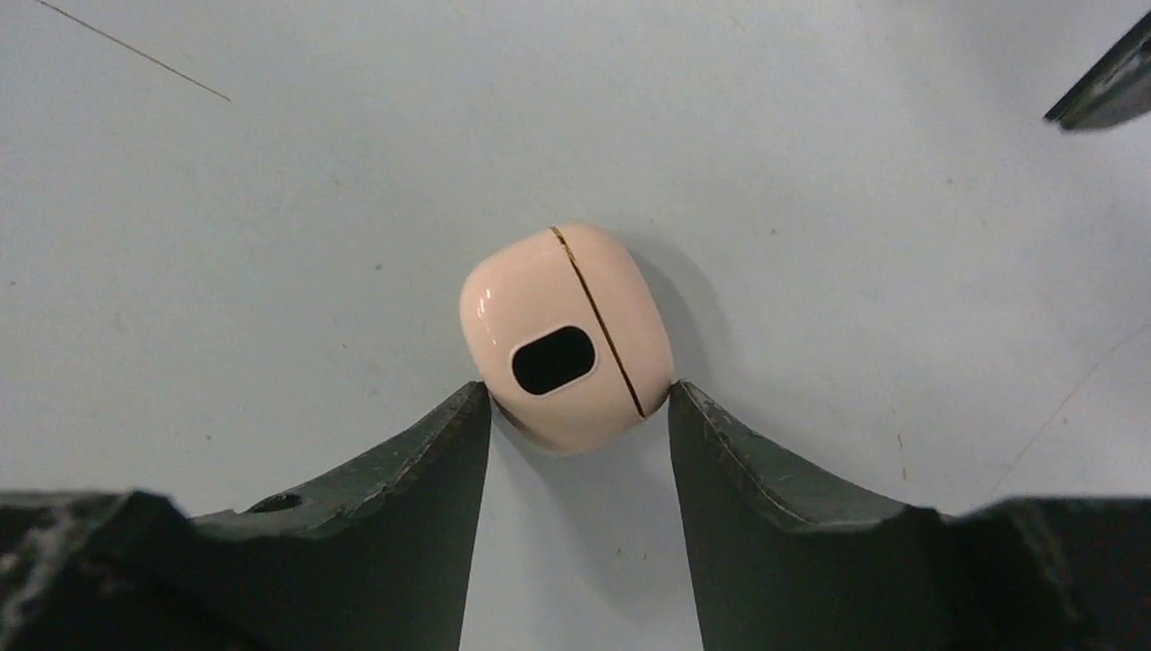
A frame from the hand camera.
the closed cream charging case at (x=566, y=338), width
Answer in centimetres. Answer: 4.3 centimetres, roughly.
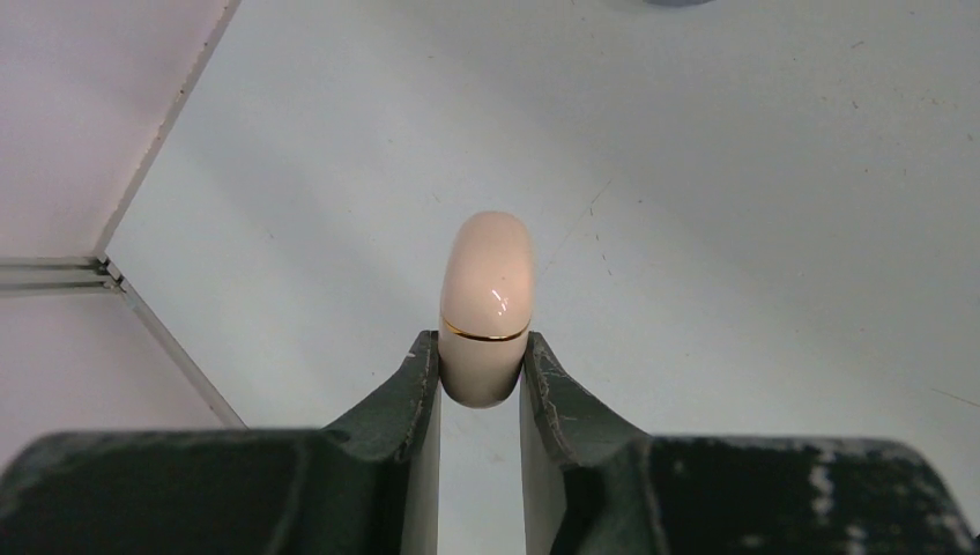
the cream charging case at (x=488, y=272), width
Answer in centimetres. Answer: 2.3 centimetres, roughly.
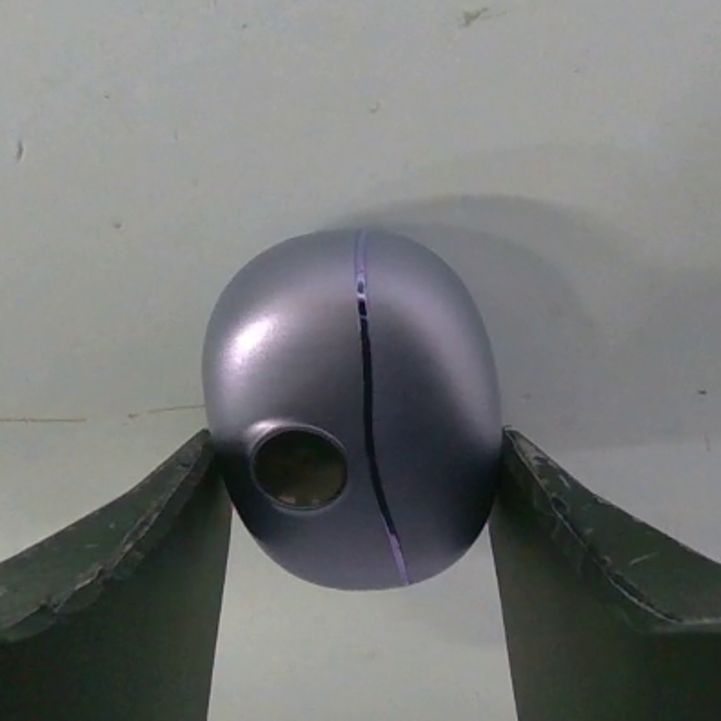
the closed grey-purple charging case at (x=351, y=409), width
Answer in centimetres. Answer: 4.7 centimetres, roughly.
